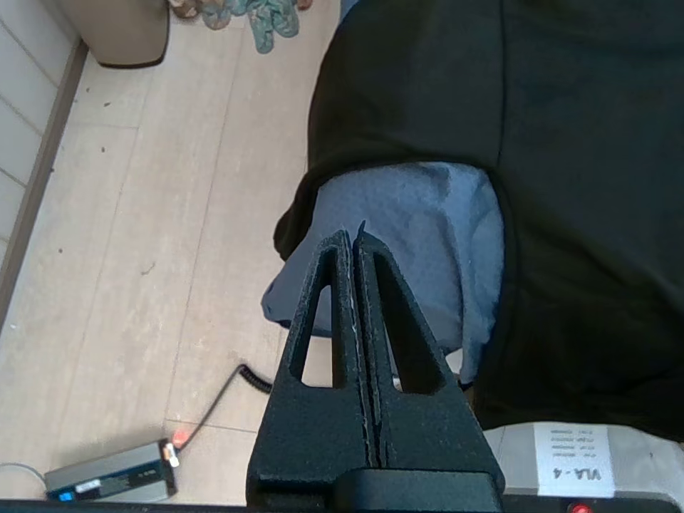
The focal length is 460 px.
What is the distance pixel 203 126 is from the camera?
1.074 meters

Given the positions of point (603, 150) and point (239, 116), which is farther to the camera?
point (239, 116)

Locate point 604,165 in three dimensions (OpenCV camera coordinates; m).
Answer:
(0.212, -0.073, 0.390)

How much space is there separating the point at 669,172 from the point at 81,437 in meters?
1.062

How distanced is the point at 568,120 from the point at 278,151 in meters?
0.748

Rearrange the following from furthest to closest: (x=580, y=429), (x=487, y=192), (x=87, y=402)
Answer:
(x=87, y=402) → (x=580, y=429) → (x=487, y=192)

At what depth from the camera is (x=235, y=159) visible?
1053mm

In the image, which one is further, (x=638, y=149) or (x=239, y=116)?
(x=239, y=116)

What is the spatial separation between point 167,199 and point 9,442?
0.615 metres

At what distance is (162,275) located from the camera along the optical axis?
3.263 ft

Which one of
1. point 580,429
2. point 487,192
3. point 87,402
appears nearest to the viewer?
point 487,192

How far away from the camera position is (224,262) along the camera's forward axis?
0.997m

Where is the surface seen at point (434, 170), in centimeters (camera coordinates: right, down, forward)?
(7.4, -6.9, 38.3)

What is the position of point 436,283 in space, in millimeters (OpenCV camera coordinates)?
(80, 24, 403)

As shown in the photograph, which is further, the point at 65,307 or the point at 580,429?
the point at 65,307

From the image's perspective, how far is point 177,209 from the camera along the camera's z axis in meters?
1.029

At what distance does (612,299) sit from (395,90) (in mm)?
244

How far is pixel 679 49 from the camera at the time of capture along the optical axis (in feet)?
1.388

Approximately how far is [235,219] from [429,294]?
695 millimetres

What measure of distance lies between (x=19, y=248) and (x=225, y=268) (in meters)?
0.486

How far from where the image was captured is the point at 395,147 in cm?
38.6

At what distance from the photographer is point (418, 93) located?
1.277 feet

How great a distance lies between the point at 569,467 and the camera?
0.639 m
